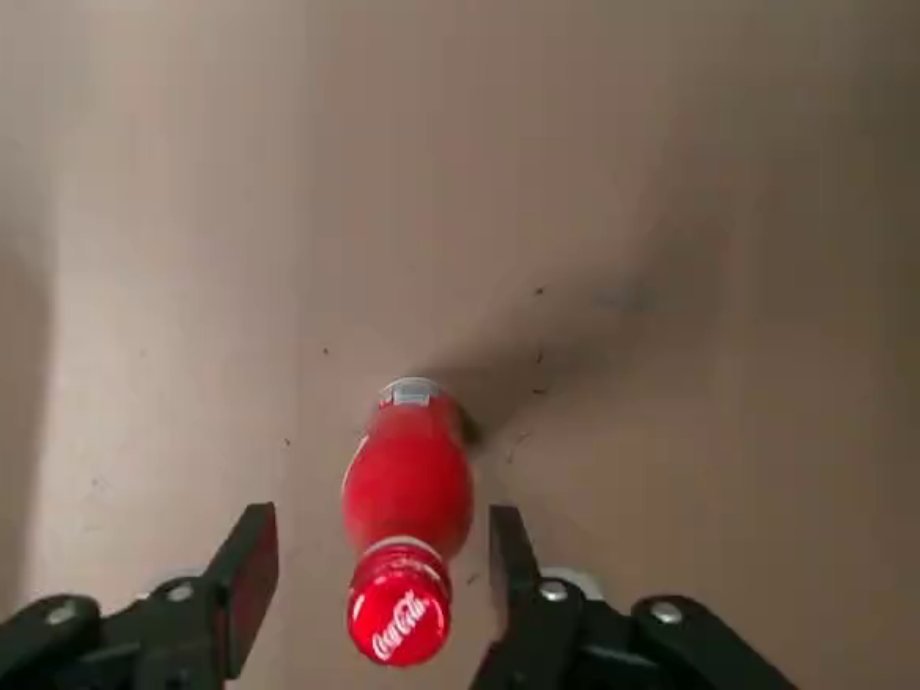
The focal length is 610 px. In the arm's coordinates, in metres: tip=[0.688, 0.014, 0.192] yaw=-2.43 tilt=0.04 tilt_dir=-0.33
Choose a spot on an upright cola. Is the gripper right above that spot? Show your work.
Upright cola: at (404, 478)
Where the gripper would land: (400, 443)
Error right in the picture ≈ 0.003 m
Error up in the picture ≈ -0.008 m
Picture right, in the arm's axes = (cos(yaw), sin(yaw)) = (cos(-2.43), sin(-2.43)) = (-0.757, -0.653)
Picture up, in the arm's axes = (-sin(yaw), cos(yaw)) = (0.653, -0.757)
Move = error right × picture right + error up × picture up = 0.003 × (-0.757, -0.653) + (-0.008) × (0.653, -0.757) = (-0.007, 0.004) m
Goal = tip + move = (0.688, 0.014) + (-0.007, 0.004) = (0.681, 0.018) m
Distance to move = √((-0.007)² + 0.004²) = 0.008 m
Lined up (within 0.02 m)? 0.008 < 0.02, so yes
